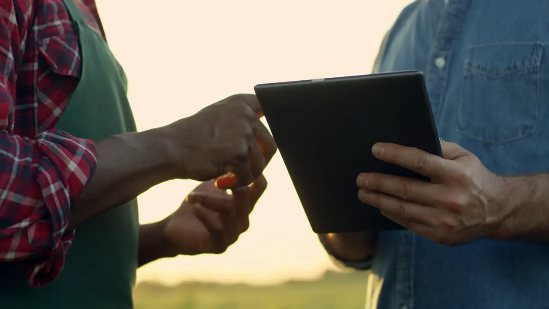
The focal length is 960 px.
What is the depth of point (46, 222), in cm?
102.4
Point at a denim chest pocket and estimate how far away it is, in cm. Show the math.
Position in the image: (500, 92)
Edges: (487, 143), (513, 43)
Span in pixels = sqrt((513 - 487)^2 + (143 - 43)^2) = 103 px
Real span: about 13.5 cm
Depth = focal length * real span / span in pixels = 960 * 13.5 / 103 = 125.8 cm
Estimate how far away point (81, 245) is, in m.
1.164
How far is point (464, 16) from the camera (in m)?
1.328
